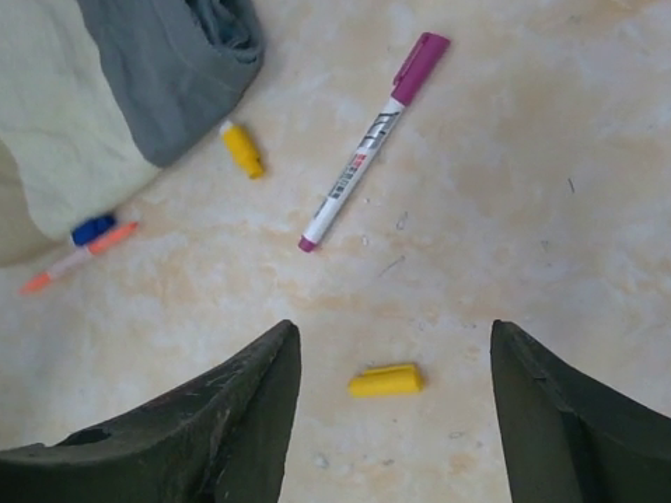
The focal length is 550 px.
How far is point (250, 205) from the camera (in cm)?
34.4
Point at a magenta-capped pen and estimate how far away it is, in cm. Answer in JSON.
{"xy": [429, 49], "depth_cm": 28.9}
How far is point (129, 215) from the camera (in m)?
0.387
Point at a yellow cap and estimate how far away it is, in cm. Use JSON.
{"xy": [401, 379], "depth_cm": 28.8}
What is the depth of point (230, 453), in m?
0.084
